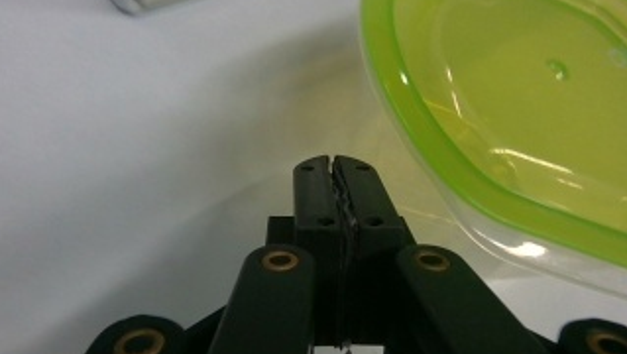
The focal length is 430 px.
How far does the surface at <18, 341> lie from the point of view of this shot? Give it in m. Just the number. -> 0.099
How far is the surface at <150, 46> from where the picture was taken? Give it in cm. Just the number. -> 15.0
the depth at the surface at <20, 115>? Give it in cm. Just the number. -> 12.5
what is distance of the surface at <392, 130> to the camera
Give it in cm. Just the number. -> 16.4
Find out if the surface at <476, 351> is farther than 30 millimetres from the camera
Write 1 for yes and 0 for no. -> 1
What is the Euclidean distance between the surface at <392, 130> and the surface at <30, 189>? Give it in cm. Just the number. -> 12.1
